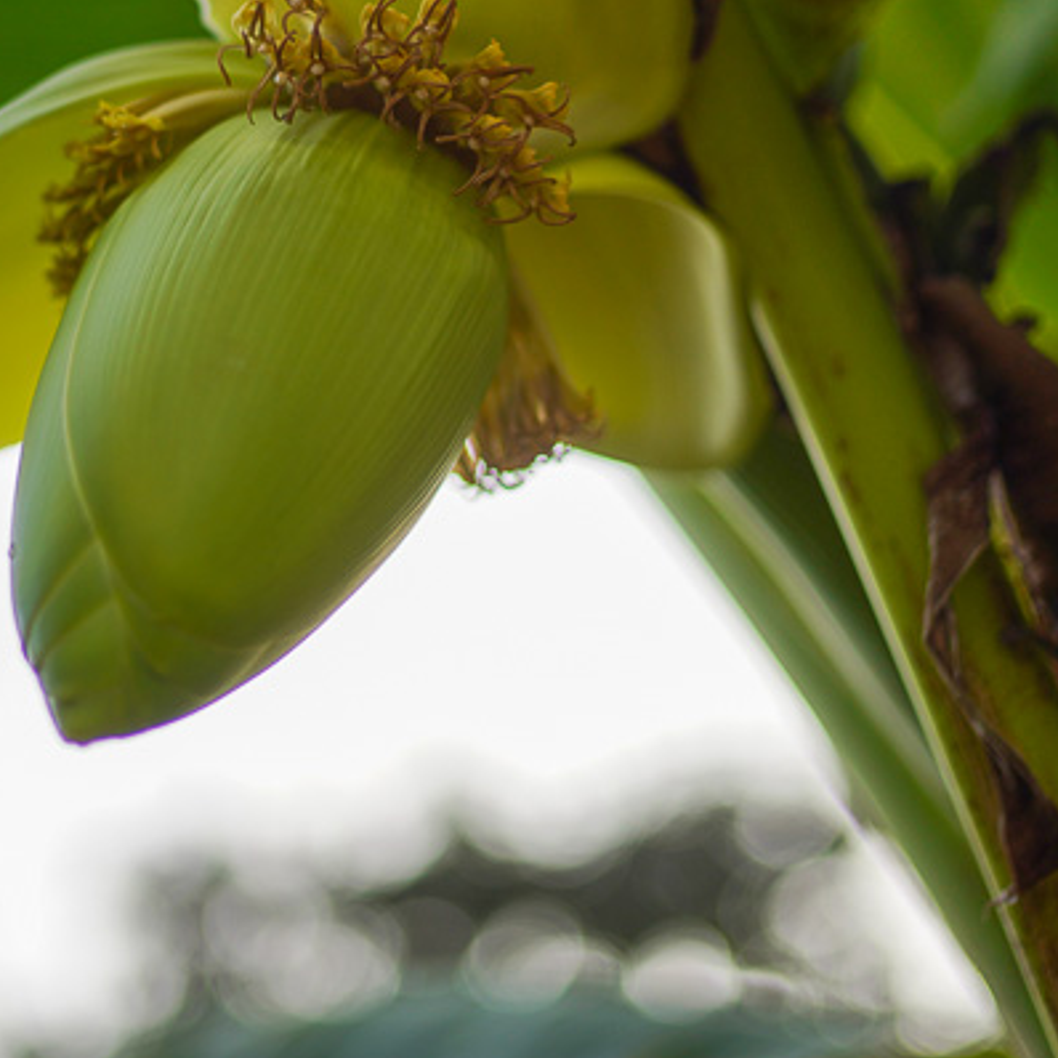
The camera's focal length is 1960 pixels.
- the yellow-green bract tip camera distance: 40 centimeters.
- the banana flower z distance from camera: 44 centimeters.
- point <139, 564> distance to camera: 40 centimeters.
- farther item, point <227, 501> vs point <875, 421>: Point <875, 421>.
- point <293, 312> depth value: 42 centimeters.
